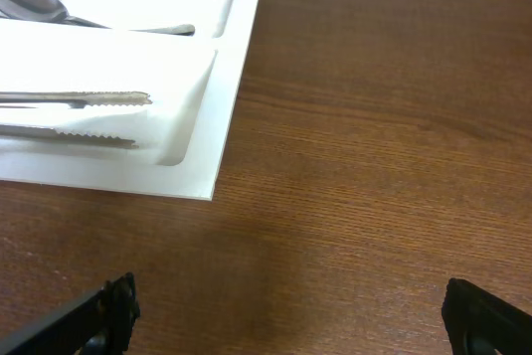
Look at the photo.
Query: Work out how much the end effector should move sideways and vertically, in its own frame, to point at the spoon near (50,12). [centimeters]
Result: Left 21.0 centimeters, then up 8.4 centimeters
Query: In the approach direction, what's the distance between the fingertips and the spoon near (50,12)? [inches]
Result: 9.5 inches
